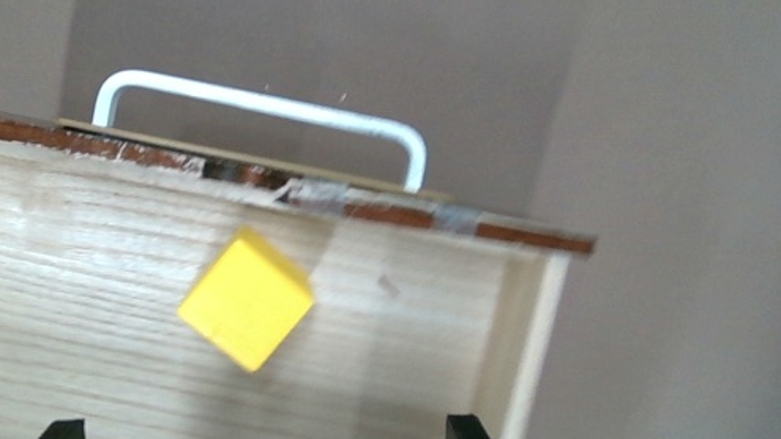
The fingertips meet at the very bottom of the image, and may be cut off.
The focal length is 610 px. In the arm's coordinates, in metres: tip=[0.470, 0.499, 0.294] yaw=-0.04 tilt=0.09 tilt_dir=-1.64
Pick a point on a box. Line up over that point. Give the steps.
Box: at (48, 243)
Where the gripper would land: (282, 269)
Offset right in the picture ≈ -0.131 m
Offset up in the picture ≈ 0.005 m
Picture right, in the arm's axes = (cos(yaw), sin(yaw)) = (cos(-0.04), sin(-0.04)) = (0.999, -0.040)
Picture up, in the arm's axes = (-sin(yaw), cos(yaw)) = (0.040, 0.999)
Move = offset right × picture right + offset up × picture up = -0.131 × (0.999, -0.040) + 0.005 × (0.040, 0.999) = (-0.131, 0.010) m
New position = tip + move = (0.470, 0.499) + (-0.131, 0.010) = (0.339, 0.509) m
Length of the move = √((-0.131)² + 0.010²) = 0.131 m
Lined up before moving (within 0.02 m)? 0.131 ≥ 0.02, so no
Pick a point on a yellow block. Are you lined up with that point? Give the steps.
Yellow block: at (251, 297)
Where the gripper would land: (282, 269)
Offset right in the picture ≈ -0.016 m
Offset up in the picture ≈ -0.012 m
Picture right, in the arm's axes = (cos(yaw), sin(yaw)) = (cos(-0.04), sin(-0.04)) = (0.999, -0.040)
Picture up, in the arm's axes = (-sin(yaw), cos(yaw)) = (0.040, 0.999)
Move = offset right × picture right + offset up × picture up = -0.016 × (0.999, -0.040) + (-0.012) × (0.040, 0.999) = (-0.016, -0.011) m
New position = tip + move = (0.470, 0.499) + (-0.016, -0.011) = (0.454, 0.488) m
Length of the move = √((-0.016)² + (-0.011)²) = 0.019 m
Lined up (within 0.02 m)? 0.019 < 0.02, so yes
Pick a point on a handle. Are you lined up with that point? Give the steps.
Handle: at (395, 131)
Where the gripper would land: (282, 269)
Offset right in the picture ≈ 0.056 m
Offset up in the picture ≈ 0.066 m
Picture right, in the arm's axes = (cos(yaw), sin(yaw)) = (cos(-0.04), sin(-0.04)) = (0.999, -0.040)
Picture up, in the arm's axes = (-sin(yaw), cos(yaw)) = (0.040, 0.999)
Move = offset right × picture right + offset up × picture up = 0.056 × (0.999, -0.040) + 0.066 × (0.040, 0.999) = (0.059, 0.064) m
New position = tip + move = (0.470, 0.499) + (0.059, 0.064) = (0.529, 0.563) m
Length of the move = √(0.059² + 0.064²) = 0.087 m
Lined up (within 0.02 m)? 0.087 ≥ 0.02, so no
